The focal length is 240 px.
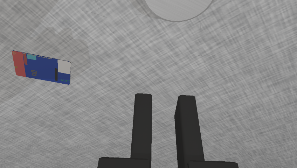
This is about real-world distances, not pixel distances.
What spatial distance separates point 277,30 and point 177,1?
16.0 centimetres

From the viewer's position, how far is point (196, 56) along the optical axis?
0.364m

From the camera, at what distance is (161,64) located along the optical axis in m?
0.377

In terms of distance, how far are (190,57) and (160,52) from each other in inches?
1.86

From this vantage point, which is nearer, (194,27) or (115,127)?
(194,27)

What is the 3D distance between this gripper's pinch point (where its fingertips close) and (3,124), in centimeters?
50.1

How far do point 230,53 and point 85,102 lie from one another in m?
0.268

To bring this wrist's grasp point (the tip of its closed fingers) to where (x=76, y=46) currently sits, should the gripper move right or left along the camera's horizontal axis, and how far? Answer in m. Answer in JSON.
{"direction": "left", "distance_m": 0.112}

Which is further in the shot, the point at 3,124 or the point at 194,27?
the point at 3,124

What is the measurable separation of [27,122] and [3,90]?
9.8 cm

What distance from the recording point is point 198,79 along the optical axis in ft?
1.309

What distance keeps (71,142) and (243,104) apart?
38.3cm

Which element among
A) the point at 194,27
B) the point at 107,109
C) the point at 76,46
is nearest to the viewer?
the point at 194,27

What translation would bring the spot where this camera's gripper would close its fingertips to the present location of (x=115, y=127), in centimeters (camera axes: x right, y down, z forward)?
(-7.7, 8.3, 39.1)

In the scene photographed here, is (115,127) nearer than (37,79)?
No

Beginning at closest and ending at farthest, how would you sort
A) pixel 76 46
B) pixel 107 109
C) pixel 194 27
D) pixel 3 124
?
1. pixel 194 27
2. pixel 76 46
3. pixel 107 109
4. pixel 3 124

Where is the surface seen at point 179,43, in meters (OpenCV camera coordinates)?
(0.045, -0.058, 0.347)

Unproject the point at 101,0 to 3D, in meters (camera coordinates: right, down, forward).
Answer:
(-0.059, -0.104, 0.299)

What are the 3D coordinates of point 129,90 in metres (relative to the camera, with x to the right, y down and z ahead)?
(-0.033, 0.011, 0.422)

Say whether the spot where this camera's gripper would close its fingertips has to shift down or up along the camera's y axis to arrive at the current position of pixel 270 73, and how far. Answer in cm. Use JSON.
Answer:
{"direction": "up", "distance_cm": 2.7}

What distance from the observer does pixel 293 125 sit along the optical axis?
495mm

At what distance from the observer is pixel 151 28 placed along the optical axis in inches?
12.95

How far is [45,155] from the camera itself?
0.602m

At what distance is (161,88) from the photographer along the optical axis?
41.8cm

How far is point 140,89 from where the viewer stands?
0.420m

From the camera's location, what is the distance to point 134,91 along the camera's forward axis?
423 mm

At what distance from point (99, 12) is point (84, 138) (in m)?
0.322
